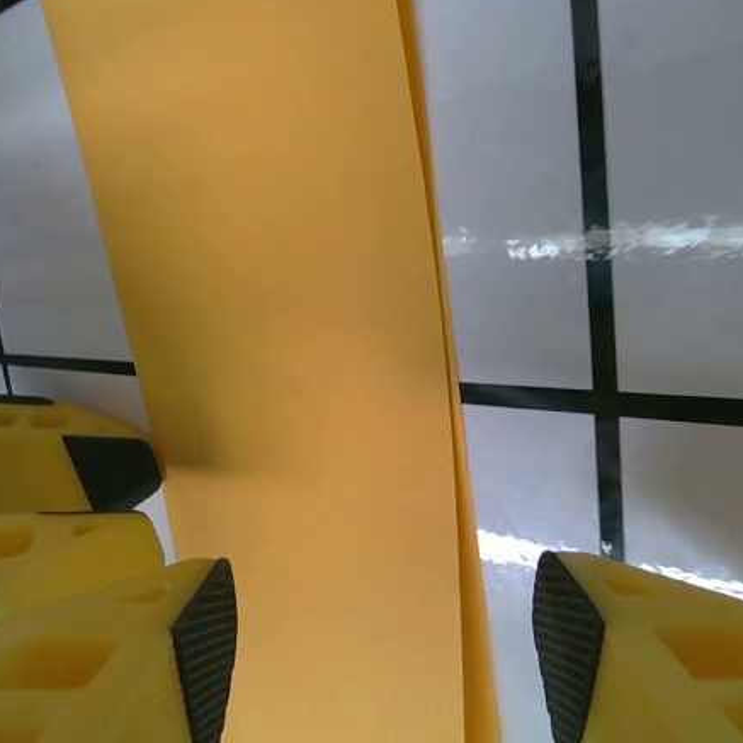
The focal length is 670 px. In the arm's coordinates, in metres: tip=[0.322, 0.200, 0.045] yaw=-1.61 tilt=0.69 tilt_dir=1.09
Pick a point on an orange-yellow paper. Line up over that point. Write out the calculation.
Orange-yellow paper: at (232, 62)
Where the gripper would land: (497, 504)
Offset right in the image ≈ -0.057 m
Offset up in the image ≈ 0.083 m
Image right, in the arm's axes = (cos(yaw), sin(yaw)) = (cos(-1.61), sin(-1.61)) = (-0.039, -0.999)
Image up, in the arm's axes = (-sin(yaw), cos(yaw)) = (0.999, -0.039)
Move = offset right × image right + offset up × image up = -0.057 × (-0.039, -0.999) + 0.083 × (0.999, -0.039) = (0.085, 0.054) m
Target = tip + move = (0.322, 0.200) + (0.085, 0.054) = (0.407, 0.254) m
Length of the move = √(0.085² + 0.054²) = 0.101 m
Lined up already (within 0.02 m)? 0.101 ≥ 0.02, so no
